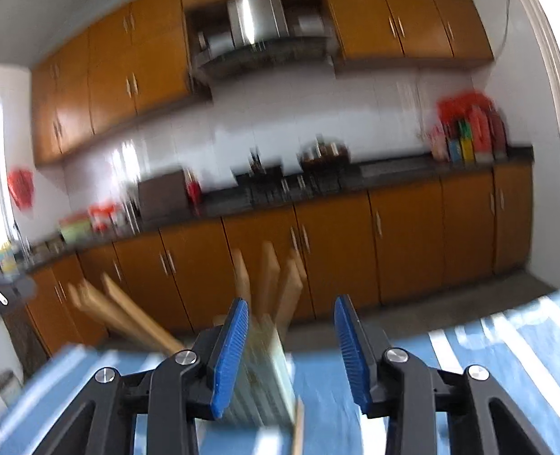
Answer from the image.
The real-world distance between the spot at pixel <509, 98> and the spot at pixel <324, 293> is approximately 1.82 metres.
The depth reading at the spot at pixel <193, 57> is 1.52 metres.
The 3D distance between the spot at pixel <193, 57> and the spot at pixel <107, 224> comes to 1.44 metres.
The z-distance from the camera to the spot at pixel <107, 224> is 1.97 metres.
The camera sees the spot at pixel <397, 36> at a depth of 1.31 metres.
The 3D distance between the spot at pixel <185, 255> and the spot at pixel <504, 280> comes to 2.04 metres.
